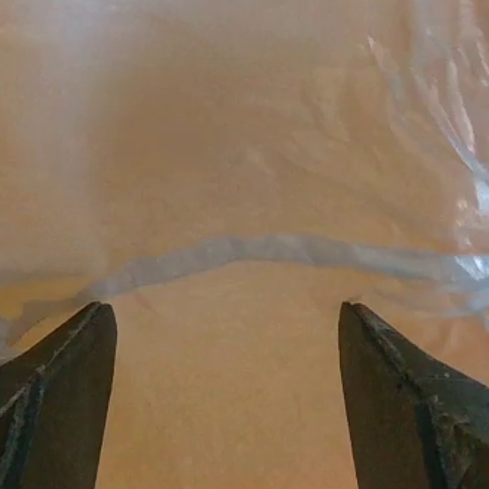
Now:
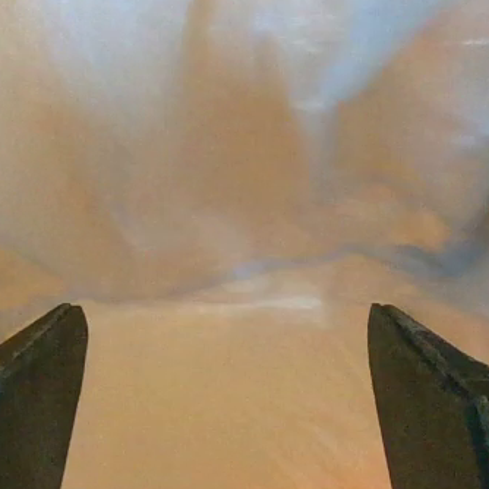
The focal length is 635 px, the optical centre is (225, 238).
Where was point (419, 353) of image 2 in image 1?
on the gripper
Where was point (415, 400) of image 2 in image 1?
on the gripper
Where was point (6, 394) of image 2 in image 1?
on the gripper
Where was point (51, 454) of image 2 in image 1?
on the gripper
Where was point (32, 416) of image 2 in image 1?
on the gripper
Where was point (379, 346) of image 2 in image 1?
on the gripper
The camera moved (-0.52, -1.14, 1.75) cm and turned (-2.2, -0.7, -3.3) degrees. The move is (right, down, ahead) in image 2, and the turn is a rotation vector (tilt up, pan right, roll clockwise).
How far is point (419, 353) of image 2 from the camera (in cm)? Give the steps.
In image 1: it moves with the camera, so can't triangulate
Depth ~ 11.3 cm
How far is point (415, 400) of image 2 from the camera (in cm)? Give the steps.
In image 1: it moves with the camera, so can't triangulate
Depth ~ 11.3 cm
